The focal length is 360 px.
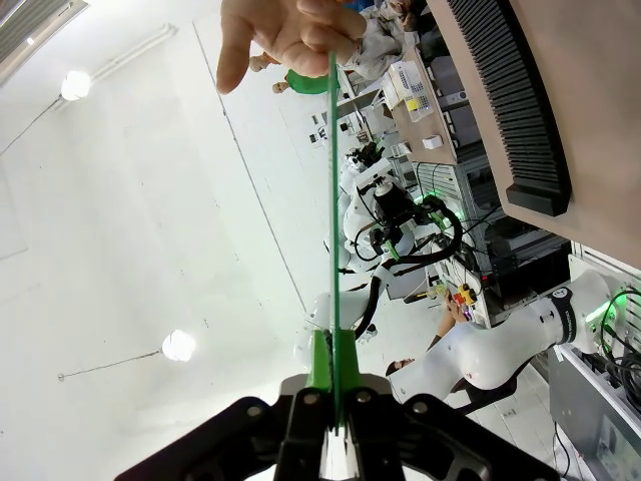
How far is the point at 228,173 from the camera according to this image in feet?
17.033

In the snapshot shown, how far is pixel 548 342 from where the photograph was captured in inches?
25.77

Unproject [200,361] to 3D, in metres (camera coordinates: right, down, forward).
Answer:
(-2.017, 1.830, 5.534)

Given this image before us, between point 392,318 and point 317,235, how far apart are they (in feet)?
5.653

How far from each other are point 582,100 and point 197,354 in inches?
235.76

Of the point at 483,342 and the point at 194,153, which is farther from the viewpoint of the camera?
the point at 194,153

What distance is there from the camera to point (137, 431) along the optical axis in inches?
170.67

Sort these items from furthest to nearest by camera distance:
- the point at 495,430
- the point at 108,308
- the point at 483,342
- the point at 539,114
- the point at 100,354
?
the point at 108,308 > the point at 100,354 > the point at 495,430 > the point at 483,342 > the point at 539,114

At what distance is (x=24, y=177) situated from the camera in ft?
13.159

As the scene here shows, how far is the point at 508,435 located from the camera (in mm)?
2535

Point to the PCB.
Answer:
[333,200]

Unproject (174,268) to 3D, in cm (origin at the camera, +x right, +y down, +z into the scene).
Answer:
(-230.7, 27.7, 529.1)

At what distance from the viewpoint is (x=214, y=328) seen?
17.961 ft

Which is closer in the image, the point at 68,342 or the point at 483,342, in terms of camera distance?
the point at 483,342

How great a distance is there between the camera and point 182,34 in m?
4.755

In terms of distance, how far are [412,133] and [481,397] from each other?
1998 mm

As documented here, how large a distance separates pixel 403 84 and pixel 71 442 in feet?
17.300

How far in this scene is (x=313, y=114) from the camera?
16.459 feet
